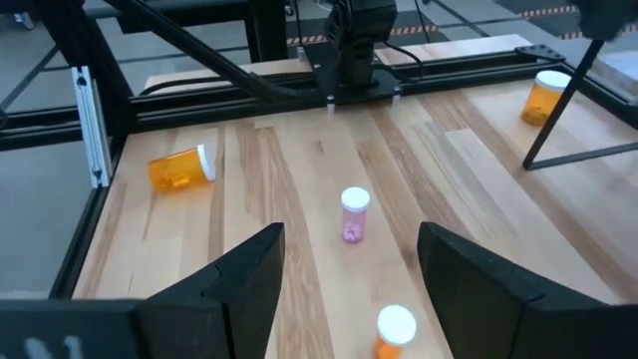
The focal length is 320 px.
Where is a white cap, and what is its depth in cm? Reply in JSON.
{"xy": [395, 322], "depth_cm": 22.1}
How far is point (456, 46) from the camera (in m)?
0.65
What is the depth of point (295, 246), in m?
0.34
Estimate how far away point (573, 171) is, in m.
0.41
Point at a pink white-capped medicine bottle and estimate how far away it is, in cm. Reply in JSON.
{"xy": [355, 195], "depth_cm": 30.1}
